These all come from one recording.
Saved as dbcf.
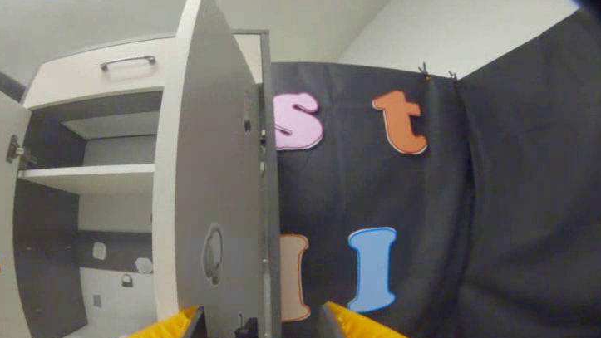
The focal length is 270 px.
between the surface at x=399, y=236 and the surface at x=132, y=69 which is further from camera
surface at x=399, y=236
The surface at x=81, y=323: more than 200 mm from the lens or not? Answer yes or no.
Yes.
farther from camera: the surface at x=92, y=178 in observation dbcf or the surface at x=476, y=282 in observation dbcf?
surface at x=476, y=282 in observation dbcf
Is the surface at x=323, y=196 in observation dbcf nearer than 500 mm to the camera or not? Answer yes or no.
No.
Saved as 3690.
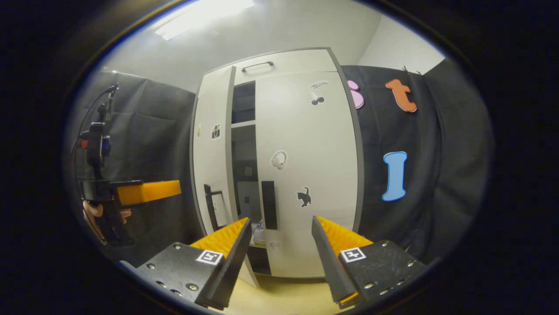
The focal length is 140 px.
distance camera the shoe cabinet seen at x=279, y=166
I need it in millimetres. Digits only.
310
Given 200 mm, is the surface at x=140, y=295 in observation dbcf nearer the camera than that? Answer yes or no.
No.
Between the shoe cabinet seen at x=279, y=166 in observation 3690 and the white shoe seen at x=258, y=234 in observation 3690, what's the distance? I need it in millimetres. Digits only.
339
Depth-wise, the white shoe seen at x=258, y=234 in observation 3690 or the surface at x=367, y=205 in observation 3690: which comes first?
white shoe seen at x=258, y=234 in observation 3690
